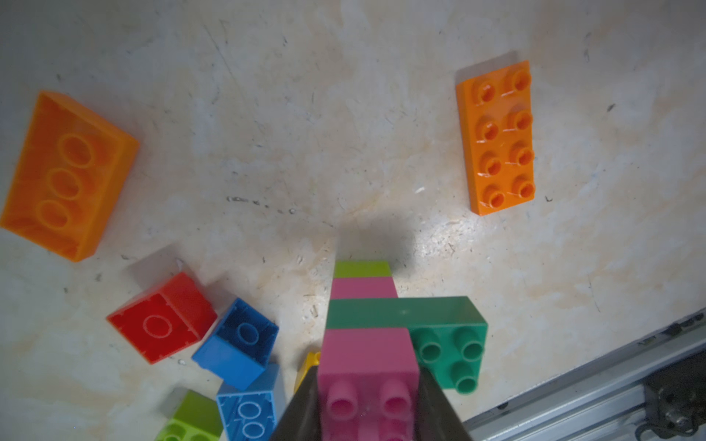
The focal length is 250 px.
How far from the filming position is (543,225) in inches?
5.70

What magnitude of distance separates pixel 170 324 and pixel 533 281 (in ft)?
0.680

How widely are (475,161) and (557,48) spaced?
0.200ft

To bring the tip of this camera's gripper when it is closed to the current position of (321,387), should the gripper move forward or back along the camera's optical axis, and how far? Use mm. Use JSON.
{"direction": "back", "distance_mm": 19}

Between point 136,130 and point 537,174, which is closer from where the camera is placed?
point 136,130

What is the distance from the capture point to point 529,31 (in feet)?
0.368

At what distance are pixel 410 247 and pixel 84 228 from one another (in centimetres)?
15.6

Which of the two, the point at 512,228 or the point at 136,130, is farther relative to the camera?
the point at 512,228

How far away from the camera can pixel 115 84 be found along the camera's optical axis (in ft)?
0.342

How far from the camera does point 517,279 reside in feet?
0.510

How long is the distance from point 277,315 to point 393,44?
0.145m

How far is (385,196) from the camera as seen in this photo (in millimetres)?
131

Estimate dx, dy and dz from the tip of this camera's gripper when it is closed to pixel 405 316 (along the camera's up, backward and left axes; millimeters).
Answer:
(20, -2, -17)

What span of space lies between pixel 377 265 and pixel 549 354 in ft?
0.490

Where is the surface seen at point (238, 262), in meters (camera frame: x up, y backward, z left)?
(-0.015, -0.135, 0.067)

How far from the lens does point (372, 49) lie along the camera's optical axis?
10.9 cm

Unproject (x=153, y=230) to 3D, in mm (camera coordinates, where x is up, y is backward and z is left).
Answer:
(1, -125, 106)

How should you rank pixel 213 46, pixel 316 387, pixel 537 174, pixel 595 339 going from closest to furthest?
pixel 316 387 < pixel 213 46 < pixel 537 174 < pixel 595 339

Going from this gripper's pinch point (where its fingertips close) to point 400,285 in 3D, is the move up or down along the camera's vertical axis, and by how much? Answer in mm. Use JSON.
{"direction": "up", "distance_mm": 21}

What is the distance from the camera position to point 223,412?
0.141m

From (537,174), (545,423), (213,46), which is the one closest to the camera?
(213,46)

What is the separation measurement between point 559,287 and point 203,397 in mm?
243

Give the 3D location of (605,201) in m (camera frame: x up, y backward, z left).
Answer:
(0.018, -0.143, -0.141)

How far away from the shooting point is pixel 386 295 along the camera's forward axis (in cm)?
11.2

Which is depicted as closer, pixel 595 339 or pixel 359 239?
pixel 359 239

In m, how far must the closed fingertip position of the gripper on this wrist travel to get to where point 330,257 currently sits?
0.060

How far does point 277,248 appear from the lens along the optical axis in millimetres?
134
